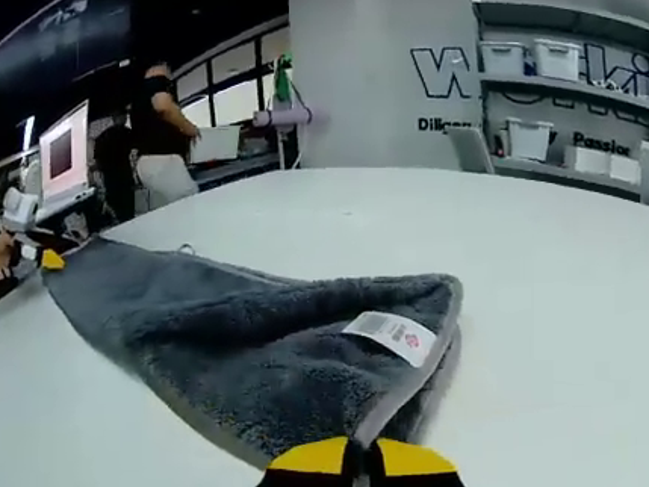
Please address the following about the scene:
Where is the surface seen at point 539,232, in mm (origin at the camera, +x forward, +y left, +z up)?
(383, -304, 26)

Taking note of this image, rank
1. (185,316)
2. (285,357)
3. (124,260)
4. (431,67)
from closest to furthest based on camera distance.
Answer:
(285,357) → (185,316) → (124,260) → (431,67)

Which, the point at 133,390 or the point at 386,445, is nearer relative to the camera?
the point at 386,445

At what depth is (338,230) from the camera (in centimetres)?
45.0

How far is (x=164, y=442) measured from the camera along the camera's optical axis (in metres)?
0.14

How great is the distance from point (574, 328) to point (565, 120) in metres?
2.48

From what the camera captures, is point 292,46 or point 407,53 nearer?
point 407,53

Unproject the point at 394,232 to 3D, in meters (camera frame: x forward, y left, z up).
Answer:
(0.422, -0.093, 0.016)

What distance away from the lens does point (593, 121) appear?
164.4 centimetres

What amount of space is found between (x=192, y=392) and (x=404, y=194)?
1.855ft

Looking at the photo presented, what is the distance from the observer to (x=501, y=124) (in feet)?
6.79

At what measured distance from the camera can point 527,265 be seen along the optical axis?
28.8cm

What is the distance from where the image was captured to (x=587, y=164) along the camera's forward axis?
143.5cm

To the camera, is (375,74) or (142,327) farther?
(375,74)

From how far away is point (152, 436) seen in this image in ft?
0.47

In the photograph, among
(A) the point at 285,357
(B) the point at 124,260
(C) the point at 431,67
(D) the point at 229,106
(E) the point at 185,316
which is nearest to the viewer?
(A) the point at 285,357

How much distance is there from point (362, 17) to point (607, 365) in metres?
3.00

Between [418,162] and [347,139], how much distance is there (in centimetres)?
66.1

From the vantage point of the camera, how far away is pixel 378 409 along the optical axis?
10.9 centimetres

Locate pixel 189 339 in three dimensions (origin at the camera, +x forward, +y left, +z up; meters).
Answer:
(0.182, 0.086, -0.057)

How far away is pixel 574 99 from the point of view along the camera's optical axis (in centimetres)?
167.9

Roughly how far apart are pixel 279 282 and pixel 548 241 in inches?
13.45

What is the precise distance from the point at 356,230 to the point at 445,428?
1.080 ft
